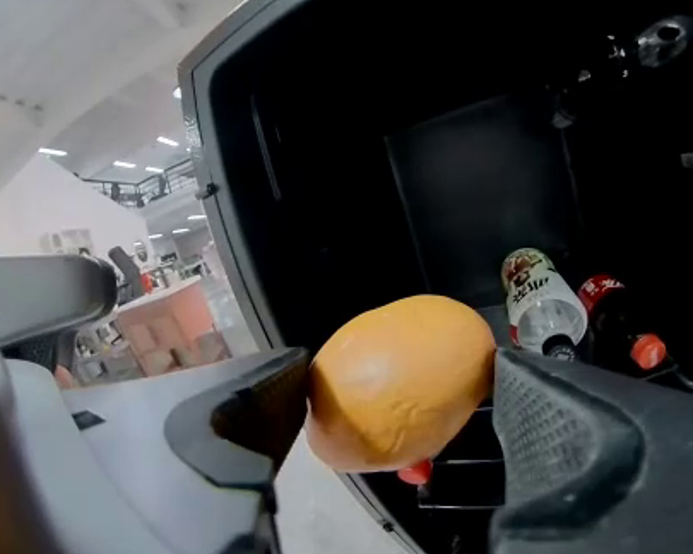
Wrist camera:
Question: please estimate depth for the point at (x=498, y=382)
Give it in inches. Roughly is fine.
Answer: 4 inches

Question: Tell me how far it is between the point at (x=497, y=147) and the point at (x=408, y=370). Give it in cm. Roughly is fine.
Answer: 37 centimetres

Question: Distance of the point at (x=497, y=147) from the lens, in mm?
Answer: 310 millimetres

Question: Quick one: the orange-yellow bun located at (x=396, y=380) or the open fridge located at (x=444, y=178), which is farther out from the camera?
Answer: the open fridge

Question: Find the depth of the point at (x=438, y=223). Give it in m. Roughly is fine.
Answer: 0.40 metres

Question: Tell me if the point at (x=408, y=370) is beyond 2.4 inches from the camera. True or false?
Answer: true

